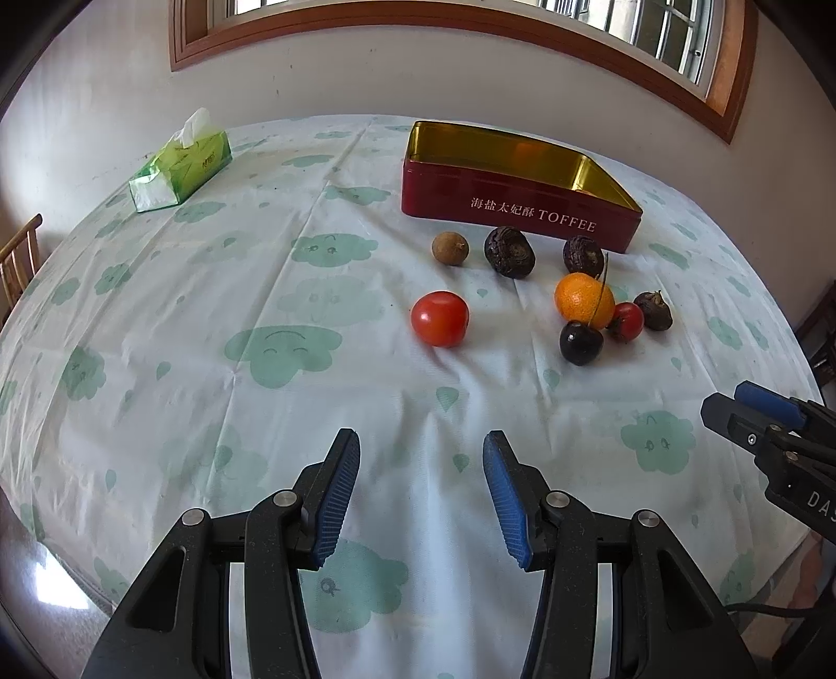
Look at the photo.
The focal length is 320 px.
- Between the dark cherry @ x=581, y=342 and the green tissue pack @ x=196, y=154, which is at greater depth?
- The green tissue pack.
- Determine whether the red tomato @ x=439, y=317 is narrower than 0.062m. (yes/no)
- Yes.
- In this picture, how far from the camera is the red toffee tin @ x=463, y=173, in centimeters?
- 22.7cm.
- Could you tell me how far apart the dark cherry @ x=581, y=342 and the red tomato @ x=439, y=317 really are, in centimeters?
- 8.4cm.
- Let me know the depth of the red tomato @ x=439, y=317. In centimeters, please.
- 16.4cm.
